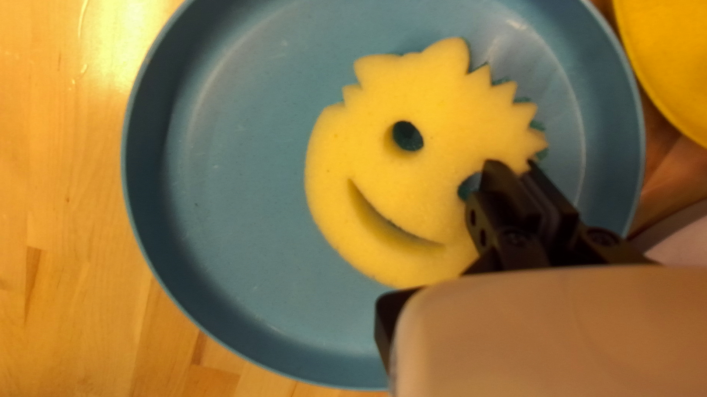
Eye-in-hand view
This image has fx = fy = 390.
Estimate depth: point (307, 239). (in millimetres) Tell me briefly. Point (307, 239) sits 224 millimetres from the camera.
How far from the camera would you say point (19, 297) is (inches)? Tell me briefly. The estimated depth of point (19, 297) from the camera is 9.5 inches.
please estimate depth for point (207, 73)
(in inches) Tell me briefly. The z-distance from the camera to point (207, 73) is 7.2 inches.
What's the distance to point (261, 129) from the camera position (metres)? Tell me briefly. Point (261, 129) has a depth from the camera of 0.196 metres.
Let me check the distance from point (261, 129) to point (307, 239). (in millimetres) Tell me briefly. As the crow flies, point (261, 129) to point (307, 239) is 68 millimetres.
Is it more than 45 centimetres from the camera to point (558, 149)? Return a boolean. false
